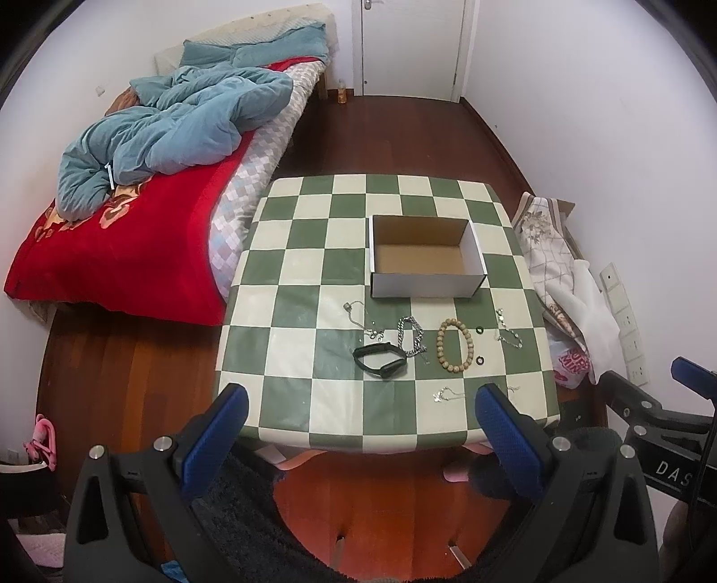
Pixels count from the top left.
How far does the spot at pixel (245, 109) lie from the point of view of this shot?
546 mm.
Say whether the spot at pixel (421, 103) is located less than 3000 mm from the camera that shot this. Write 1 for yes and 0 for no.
1
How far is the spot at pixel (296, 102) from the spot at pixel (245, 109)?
544 mm.
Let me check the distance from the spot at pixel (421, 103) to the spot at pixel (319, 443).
2535 mm.
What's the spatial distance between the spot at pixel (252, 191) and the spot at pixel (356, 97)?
2026 mm.
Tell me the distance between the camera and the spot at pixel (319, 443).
355 mm.
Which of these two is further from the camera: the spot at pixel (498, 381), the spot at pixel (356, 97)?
The spot at pixel (356, 97).
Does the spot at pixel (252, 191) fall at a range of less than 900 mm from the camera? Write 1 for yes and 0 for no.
1
